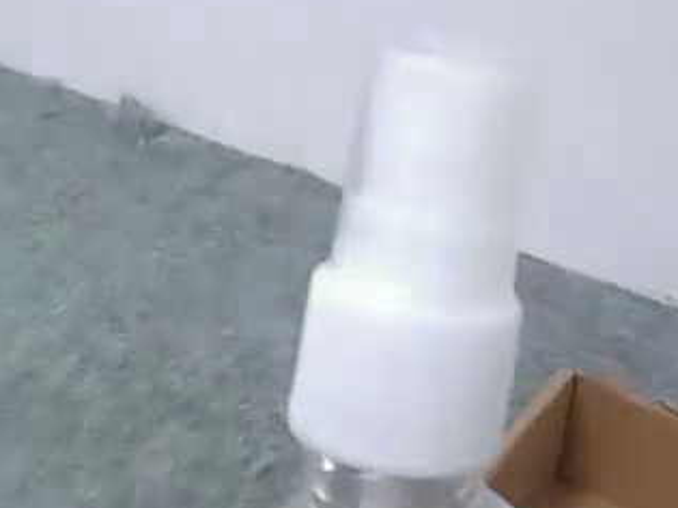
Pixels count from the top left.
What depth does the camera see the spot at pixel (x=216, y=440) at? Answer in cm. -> 41.6 cm
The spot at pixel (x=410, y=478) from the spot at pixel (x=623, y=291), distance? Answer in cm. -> 46.5 cm
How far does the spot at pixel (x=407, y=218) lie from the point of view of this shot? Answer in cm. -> 9.7 cm
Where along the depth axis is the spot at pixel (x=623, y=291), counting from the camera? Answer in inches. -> 21.1 in
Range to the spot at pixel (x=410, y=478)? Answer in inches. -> 3.8 in
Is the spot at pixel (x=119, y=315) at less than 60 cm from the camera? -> yes
